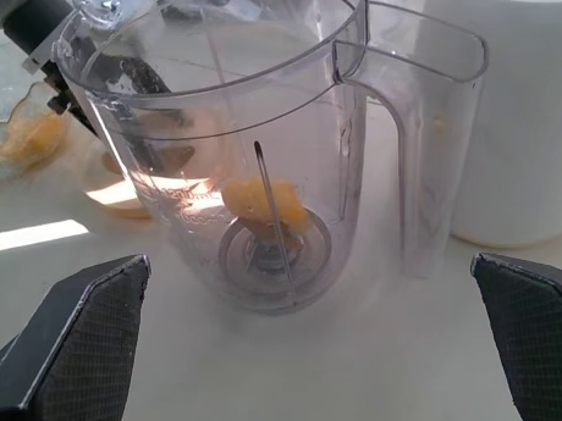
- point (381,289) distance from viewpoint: 11 in.
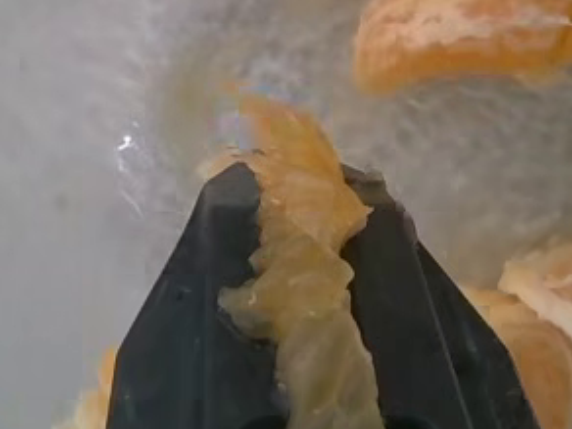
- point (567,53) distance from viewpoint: 5 in.
